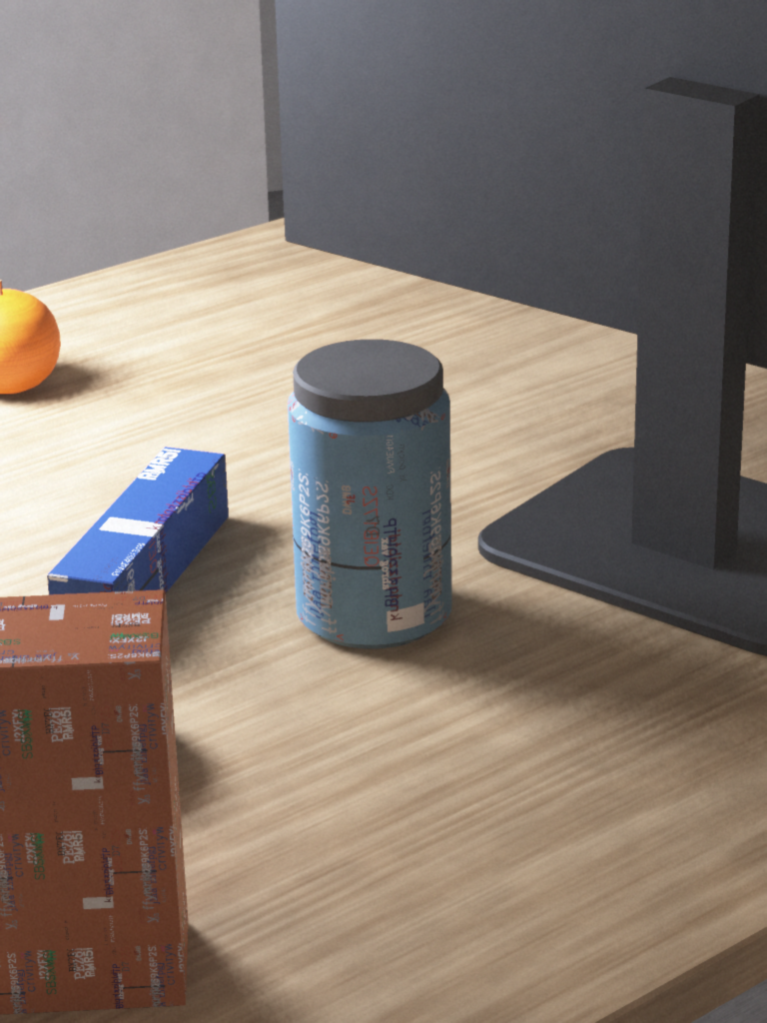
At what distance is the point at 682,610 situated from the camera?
133.4 cm

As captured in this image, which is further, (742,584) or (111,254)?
(111,254)

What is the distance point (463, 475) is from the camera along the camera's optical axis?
1.514 meters

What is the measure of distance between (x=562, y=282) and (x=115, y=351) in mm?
418

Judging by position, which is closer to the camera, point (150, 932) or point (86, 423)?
point (150, 932)

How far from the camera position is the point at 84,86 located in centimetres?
317.4

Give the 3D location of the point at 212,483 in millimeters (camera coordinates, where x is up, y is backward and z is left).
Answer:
(17, -1434, 101)

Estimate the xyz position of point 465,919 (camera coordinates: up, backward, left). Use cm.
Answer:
(-18.5, -110.4, -3.7)

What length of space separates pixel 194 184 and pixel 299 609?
2073 mm

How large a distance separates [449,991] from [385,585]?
296 millimetres

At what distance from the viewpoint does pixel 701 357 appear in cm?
132.6

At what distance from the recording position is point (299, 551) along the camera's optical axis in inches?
51.95

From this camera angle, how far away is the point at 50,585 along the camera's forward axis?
4.333 feet

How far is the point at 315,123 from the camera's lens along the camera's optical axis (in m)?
1.476

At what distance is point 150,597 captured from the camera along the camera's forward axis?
3.353 ft

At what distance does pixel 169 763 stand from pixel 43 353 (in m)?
0.658

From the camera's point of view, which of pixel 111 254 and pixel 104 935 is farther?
pixel 111 254
